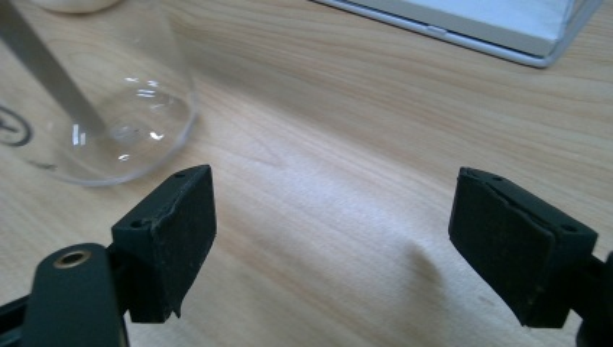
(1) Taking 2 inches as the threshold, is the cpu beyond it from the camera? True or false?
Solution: No cpu in view, so I can't say.
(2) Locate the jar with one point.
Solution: (93, 109)
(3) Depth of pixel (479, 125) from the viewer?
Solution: The depth is 5.6 inches.
